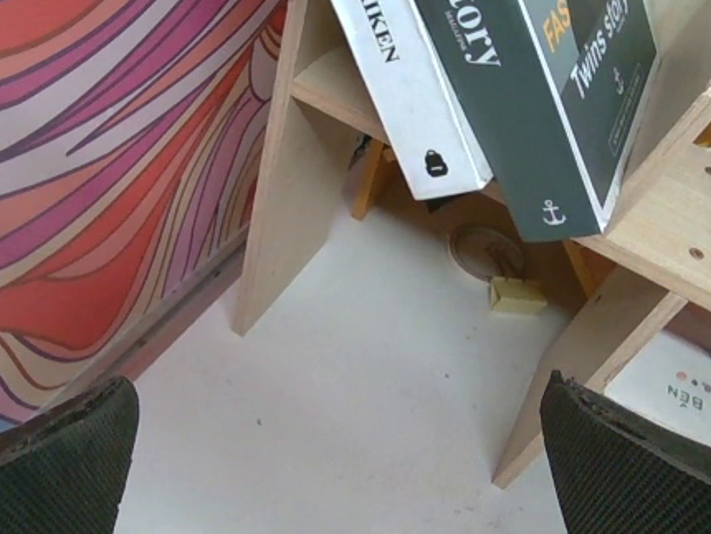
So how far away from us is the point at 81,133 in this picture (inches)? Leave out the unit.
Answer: 16.1
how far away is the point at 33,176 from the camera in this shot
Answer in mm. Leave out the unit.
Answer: 386
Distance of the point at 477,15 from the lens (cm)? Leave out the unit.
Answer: 25.9
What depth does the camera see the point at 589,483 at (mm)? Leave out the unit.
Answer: 118
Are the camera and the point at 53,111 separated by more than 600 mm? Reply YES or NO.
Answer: NO
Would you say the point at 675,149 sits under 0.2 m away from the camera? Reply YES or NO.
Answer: NO
